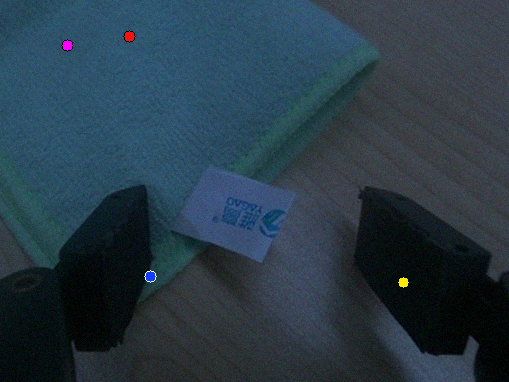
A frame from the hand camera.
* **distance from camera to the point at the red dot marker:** 11 cm.
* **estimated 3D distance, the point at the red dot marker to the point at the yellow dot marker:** 11 cm.
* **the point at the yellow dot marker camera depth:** 8 cm.
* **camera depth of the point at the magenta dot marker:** 11 cm.
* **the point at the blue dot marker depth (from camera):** 9 cm.
